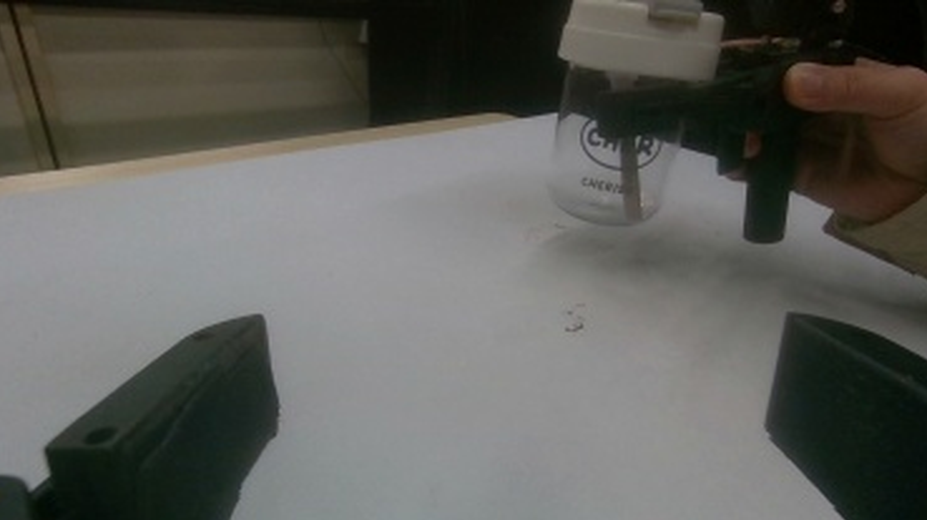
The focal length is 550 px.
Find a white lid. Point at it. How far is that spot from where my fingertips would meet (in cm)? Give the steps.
Where the fingertips would meet: pixel (513, 337), depth: about 11.4 cm
White lid: pixel (624, 38), depth: about 26.2 cm
Ahead = object depth - fingertip depth = 26.2 - 11.4 = 14.8 cm
Right of the fingertips: about 6.6 cm
Down from the fingertips: about -13.5 cm
Total distance = sqrt(ahead^2 + right^2 + down^2) = sqrt(14.8^2 + 6.6^2 + (-13.5)^2) = 21.1 cm
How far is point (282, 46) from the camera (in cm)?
157.7
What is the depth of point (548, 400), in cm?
22.2
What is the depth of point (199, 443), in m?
0.069
